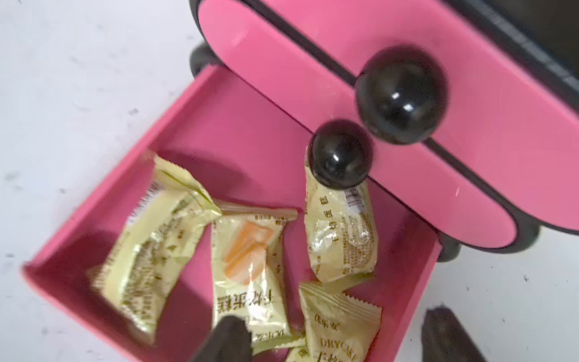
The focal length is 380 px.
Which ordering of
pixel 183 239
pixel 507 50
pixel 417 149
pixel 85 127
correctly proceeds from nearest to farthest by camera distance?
1. pixel 507 50
2. pixel 417 149
3. pixel 183 239
4. pixel 85 127

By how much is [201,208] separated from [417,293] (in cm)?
13.2

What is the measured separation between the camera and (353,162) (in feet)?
0.551

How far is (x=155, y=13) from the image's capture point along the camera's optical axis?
0.914 ft

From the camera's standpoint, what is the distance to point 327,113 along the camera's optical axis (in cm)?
18.2

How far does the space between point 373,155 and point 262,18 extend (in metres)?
0.078

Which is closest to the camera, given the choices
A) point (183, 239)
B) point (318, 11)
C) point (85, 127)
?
point (318, 11)

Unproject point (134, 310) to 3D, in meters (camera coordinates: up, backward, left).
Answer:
(-0.055, -0.199, 0.071)

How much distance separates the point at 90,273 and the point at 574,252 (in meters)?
0.364

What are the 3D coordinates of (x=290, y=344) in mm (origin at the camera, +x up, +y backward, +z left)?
(-79, -219, -2)

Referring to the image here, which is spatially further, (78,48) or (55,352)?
(78,48)

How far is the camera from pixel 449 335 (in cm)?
7.9

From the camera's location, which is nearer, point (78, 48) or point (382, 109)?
point (382, 109)

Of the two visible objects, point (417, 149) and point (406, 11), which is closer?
point (406, 11)

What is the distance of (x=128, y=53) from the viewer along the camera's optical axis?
266 mm

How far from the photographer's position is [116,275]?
0.197 metres

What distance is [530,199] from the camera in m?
0.143

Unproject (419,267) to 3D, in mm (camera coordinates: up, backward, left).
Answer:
(-48, -236, -81)

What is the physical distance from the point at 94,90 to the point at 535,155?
252mm

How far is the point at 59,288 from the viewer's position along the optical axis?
0.643 ft

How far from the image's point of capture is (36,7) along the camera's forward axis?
25.9 cm

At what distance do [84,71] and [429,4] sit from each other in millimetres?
234

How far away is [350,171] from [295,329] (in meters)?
0.098
